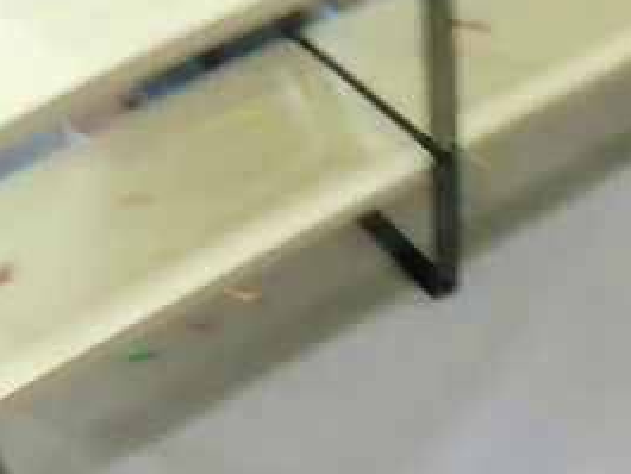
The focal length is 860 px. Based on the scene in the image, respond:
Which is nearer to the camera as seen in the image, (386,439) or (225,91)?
(386,439)

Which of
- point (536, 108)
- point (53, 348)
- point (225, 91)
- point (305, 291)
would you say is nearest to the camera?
point (53, 348)

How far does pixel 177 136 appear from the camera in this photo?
26.37 inches

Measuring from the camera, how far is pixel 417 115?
0.65 m

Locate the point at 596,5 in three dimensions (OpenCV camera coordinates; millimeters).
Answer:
(246, -209, 724)

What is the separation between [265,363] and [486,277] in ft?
0.67

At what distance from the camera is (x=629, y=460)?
61.9 cm

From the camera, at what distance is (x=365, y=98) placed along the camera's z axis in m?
0.67

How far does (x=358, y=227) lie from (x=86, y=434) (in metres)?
0.31

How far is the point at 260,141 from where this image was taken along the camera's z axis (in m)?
0.65

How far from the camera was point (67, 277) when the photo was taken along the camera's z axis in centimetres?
58.5

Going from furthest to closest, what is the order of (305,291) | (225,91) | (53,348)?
(305,291)
(225,91)
(53,348)

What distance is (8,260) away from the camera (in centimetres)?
60.5

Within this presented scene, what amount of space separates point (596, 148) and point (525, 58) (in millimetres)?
194

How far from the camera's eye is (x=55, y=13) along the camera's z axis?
0.48 m

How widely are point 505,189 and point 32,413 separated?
0.48m

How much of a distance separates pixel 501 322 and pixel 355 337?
4.83 inches

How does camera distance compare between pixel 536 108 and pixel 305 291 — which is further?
pixel 305 291

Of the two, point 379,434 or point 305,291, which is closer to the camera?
point 379,434

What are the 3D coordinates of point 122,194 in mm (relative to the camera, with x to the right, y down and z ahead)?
(-142, -34, 635)

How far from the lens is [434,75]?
0.56m

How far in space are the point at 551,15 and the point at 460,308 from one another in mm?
266

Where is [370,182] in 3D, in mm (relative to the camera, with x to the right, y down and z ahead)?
(39, -39, 611)
